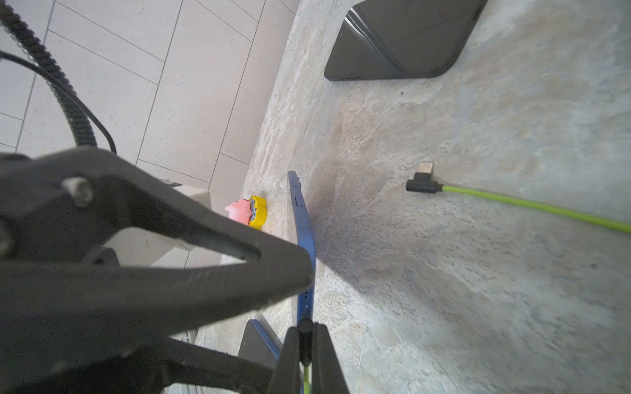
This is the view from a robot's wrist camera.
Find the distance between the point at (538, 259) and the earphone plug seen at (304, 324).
106 millimeters

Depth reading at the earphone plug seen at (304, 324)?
92 millimeters

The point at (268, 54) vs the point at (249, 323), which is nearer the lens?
The point at (249, 323)

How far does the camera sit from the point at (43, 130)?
318 millimeters

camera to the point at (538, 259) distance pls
97 millimeters

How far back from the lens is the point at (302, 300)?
110 millimeters

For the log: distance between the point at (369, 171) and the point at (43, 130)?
458 millimeters

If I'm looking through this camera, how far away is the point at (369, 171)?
183 millimeters

